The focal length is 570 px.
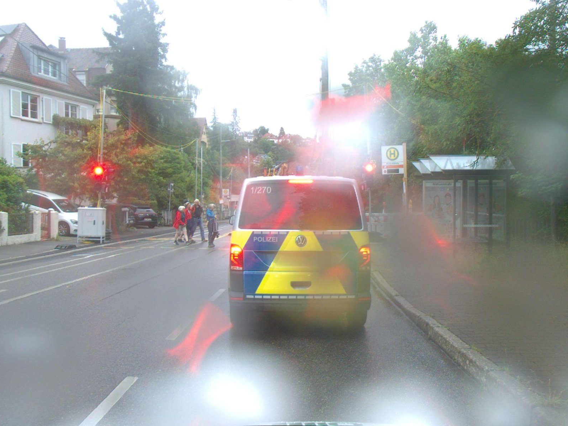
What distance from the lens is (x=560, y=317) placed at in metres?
7.75

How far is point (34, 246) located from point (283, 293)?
15794 mm

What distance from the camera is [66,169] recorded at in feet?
94.7

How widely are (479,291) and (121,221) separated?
80.0 feet

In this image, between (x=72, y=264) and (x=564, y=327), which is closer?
(x=564, y=327)

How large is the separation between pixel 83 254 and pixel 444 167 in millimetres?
11397

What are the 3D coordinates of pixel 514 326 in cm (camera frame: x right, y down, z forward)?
(281, 132, 696)

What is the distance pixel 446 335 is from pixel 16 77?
3366 centimetres

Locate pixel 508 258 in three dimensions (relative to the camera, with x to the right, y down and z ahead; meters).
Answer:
(5.04, 0.97, 12.86)

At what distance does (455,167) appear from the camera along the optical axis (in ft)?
48.6

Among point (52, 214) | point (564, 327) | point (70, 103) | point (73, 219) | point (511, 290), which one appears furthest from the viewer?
point (70, 103)

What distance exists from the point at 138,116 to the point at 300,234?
40644 millimetres

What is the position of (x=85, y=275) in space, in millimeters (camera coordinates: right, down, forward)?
(-4444, 1325, 12864)

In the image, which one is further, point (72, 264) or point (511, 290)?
point (72, 264)

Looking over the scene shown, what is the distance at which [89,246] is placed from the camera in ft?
67.9

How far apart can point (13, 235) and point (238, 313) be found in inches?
643

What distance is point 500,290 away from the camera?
1020 cm

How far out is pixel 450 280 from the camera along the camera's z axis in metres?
11.6

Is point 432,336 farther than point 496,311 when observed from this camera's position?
No

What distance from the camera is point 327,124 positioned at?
191 feet

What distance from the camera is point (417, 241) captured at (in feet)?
72.9

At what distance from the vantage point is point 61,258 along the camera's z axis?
17.2m

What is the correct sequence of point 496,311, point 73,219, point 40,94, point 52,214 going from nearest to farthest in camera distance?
point 496,311, point 52,214, point 73,219, point 40,94
